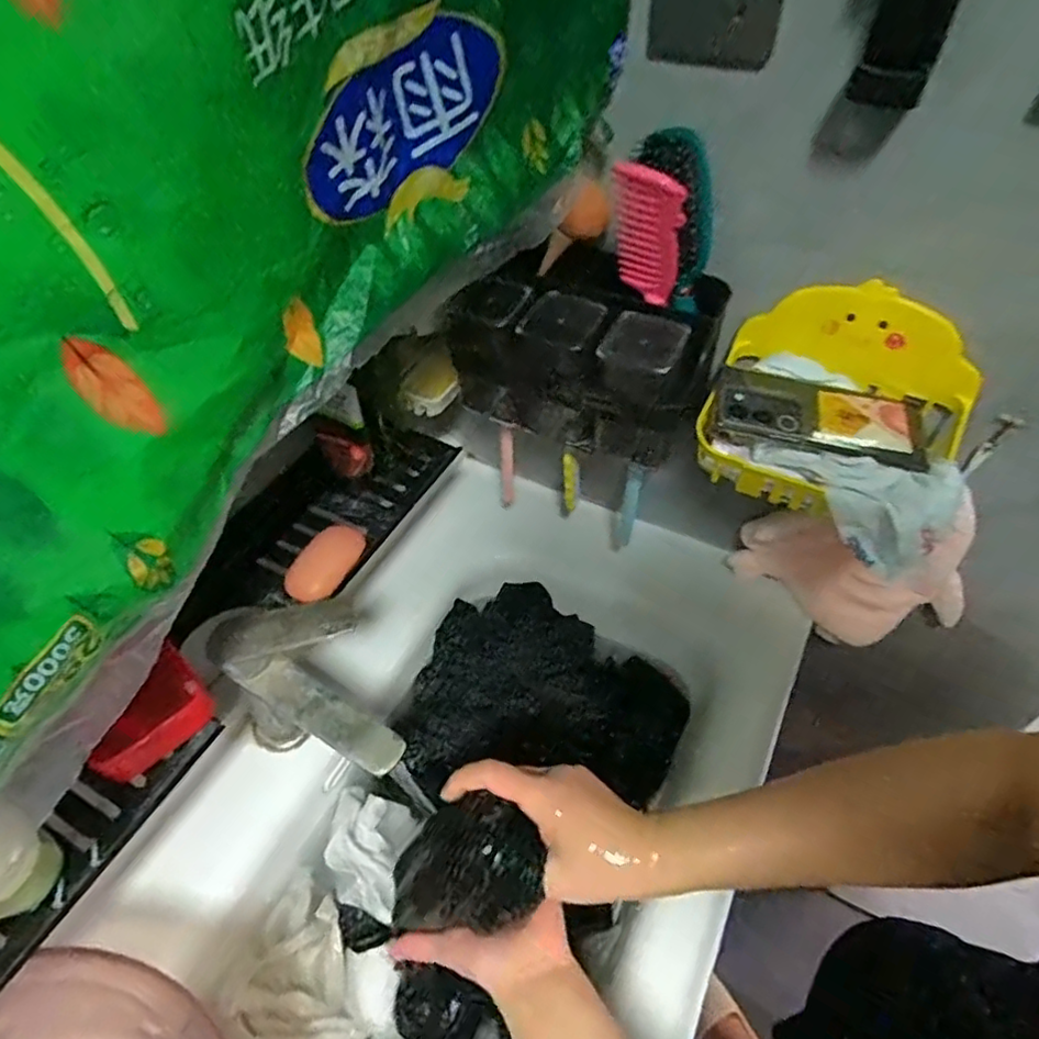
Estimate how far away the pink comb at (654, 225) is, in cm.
51.2
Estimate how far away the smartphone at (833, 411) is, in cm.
55.9
